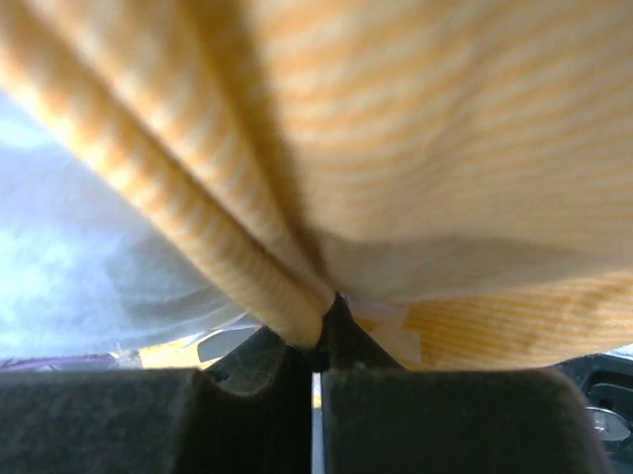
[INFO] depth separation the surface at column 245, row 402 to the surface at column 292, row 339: 5.2 cm
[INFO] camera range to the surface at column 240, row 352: 8.9 cm
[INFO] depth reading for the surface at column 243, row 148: 7.5 cm
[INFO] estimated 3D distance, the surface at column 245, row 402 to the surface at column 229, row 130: 4.5 cm
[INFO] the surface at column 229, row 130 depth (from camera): 7.2 cm
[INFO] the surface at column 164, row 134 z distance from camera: 6.9 cm
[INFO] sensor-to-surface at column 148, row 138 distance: 6.9 cm
